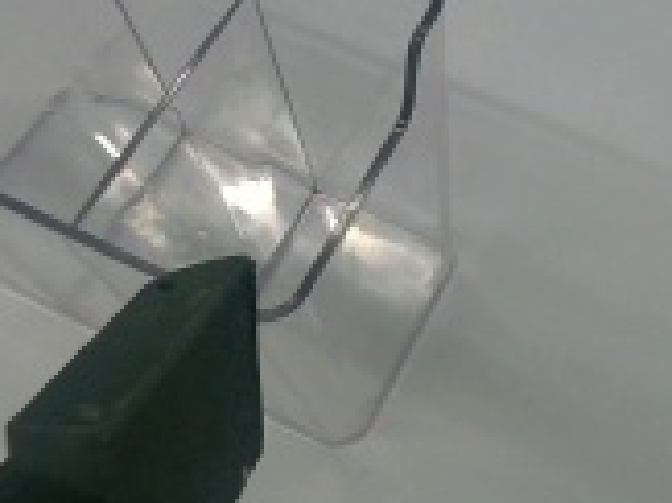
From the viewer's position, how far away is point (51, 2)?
8.04 inches

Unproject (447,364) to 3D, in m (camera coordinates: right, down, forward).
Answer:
(0.028, 0.028, 0.219)

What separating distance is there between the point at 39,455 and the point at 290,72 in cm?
13.2

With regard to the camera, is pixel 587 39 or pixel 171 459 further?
pixel 587 39

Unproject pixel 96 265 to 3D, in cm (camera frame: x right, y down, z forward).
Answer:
(-3.9, 0.2, 15.6)

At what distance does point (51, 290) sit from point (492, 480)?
11.3 cm

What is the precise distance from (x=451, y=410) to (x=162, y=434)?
145mm

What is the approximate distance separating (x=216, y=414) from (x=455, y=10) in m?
0.201

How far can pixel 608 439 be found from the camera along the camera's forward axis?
20.5 centimetres

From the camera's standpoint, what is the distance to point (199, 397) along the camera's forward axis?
8.5 centimetres

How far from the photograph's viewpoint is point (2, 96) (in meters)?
0.230

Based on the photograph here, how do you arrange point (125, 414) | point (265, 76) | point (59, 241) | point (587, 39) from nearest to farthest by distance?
point (125, 414), point (59, 241), point (265, 76), point (587, 39)

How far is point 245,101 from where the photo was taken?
200 millimetres

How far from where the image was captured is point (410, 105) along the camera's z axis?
14.6 cm

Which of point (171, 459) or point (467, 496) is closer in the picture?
point (171, 459)

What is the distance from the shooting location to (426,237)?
0.218 m

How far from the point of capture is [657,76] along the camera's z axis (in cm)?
24.5
